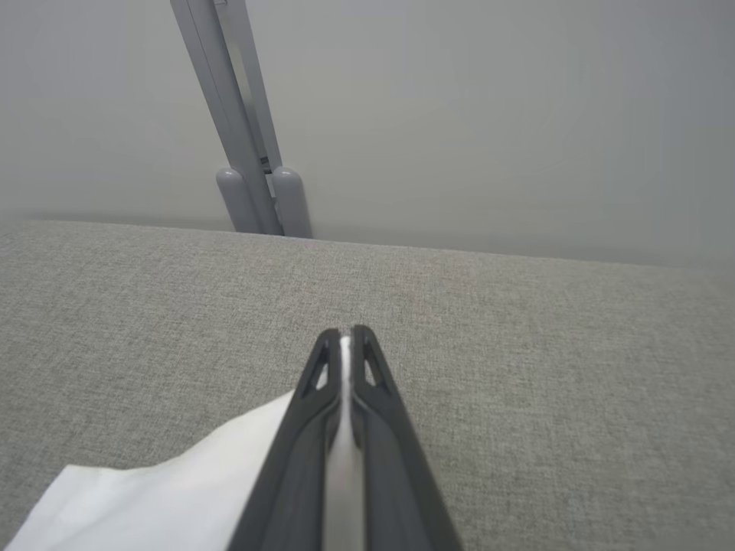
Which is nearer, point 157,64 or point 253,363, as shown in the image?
point 253,363

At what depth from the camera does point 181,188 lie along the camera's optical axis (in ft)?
1.716

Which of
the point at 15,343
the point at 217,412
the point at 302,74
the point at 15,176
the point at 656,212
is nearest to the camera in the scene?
the point at 217,412

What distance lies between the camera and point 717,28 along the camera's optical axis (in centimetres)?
30.3

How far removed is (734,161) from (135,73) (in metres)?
0.611

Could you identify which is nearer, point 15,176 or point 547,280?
point 547,280

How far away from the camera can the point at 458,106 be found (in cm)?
38.6

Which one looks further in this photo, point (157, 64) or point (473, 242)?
point (473, 242)

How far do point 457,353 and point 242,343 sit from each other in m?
0.095

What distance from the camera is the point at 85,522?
105mm

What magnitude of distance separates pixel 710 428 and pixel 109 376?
240mm

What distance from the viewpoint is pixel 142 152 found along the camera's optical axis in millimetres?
487

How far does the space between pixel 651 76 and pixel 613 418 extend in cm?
32.7

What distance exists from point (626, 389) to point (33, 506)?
0.224 meters

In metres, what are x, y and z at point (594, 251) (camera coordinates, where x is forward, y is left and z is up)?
(0.481, -0.276, 0.028)

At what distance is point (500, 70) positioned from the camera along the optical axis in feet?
1.167

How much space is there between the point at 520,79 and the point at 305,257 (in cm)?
27.7

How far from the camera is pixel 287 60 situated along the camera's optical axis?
1.257 feet

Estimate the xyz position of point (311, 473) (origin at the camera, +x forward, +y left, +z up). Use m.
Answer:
(0.059, 0.009, -0.033)

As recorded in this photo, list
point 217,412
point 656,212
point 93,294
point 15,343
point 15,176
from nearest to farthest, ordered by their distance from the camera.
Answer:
1. point 217,412
2. point 15,343
3. point 93,294
4. point 656,212
5. point 15,176

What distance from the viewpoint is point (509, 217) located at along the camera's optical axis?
0.470 metres

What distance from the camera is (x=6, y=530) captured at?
10.8 cm

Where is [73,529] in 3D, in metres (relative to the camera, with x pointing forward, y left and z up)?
(0.104, 0.092, -0.080)
